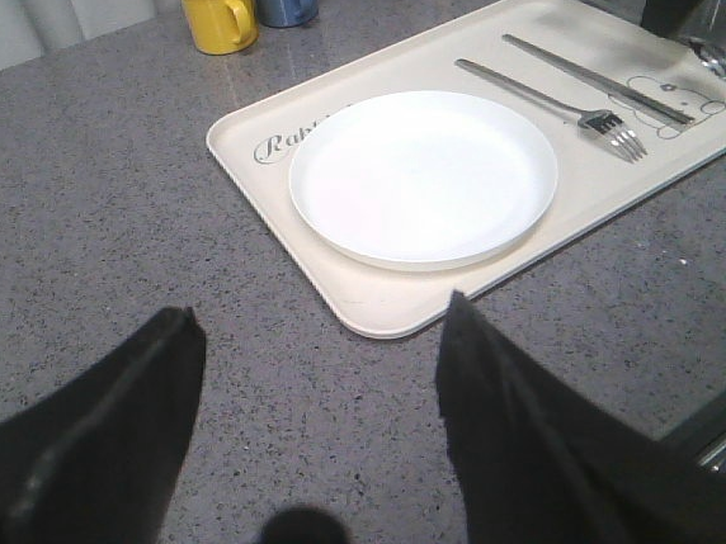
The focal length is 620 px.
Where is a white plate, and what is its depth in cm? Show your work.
Location: (416, 181)
Opposite edges: (290, 181), (556, 181)
Apparent size = 556 - 290 = 266 px
Actual size ≈ 18.1 cm
Depth = focal length * actual size / apparent size = 620 * 18.1 / 266 = 42.2 cm
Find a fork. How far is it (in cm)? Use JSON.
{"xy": [603, 119], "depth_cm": 45.8}
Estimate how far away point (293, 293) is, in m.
0.388
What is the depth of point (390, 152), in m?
0.471
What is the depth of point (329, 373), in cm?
34.4
